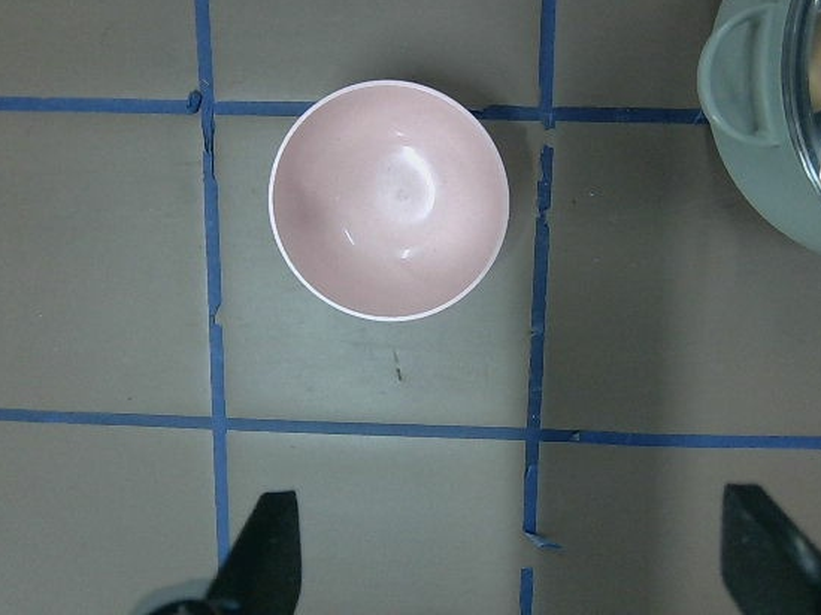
Which vertical adjustment, up or down in the camera picture, aims the jaws straight at the round pink bowl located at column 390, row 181? up
Is the round pink bowl left or right of the gripper, and by how much? [centimetres] left: 5.8
Measured only along the gripper's pointing direction, how far away from the fingertips is the round pink bowl? [centimetres] Just the number. 33.5
